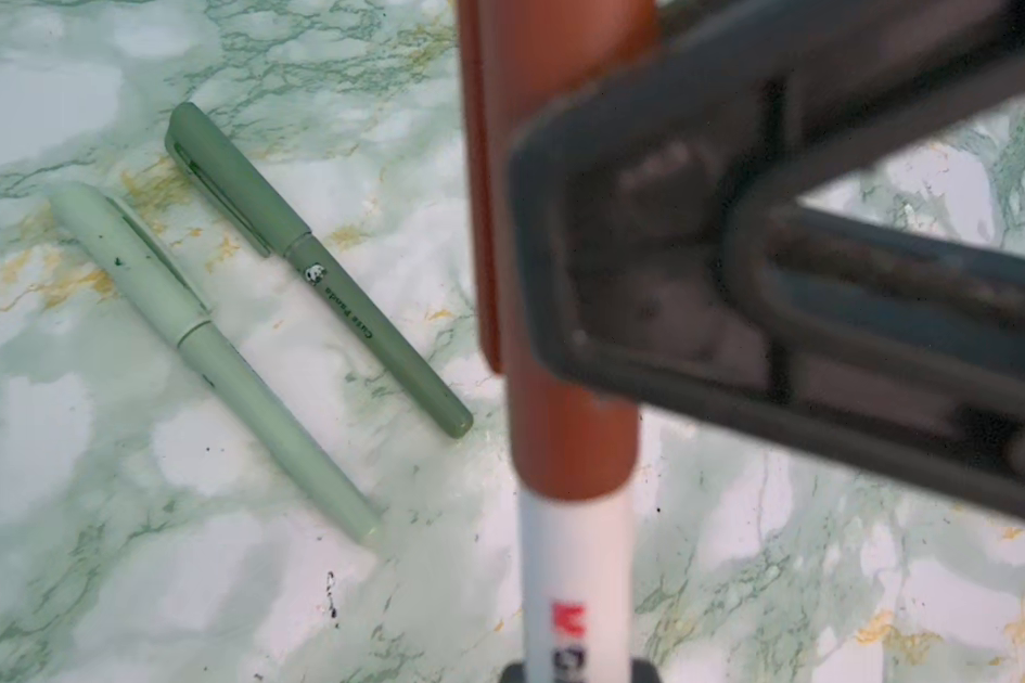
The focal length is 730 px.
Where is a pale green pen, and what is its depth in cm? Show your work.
Position in the image: (92, 216)
Edges: (70, 184), (367, 536)
Size in pixels = √((367 − 70)² + (536 − 184)²) = 461 px
Real size ≈ 13.3 cm
Depth = focal length × real size / size in pixels = 730 × 13.3 / 461 = 21.1 cm
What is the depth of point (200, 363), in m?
0.217
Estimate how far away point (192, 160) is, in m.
0.239
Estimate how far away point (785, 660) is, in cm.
26.0
